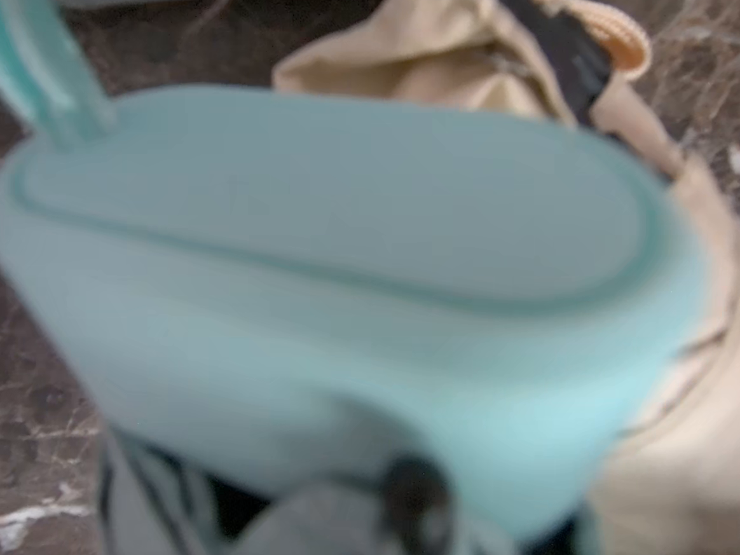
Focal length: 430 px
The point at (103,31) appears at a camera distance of 2.9 inches.
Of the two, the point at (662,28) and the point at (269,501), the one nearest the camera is the point at (269,501).
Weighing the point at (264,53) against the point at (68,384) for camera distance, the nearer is the point at (264,53).
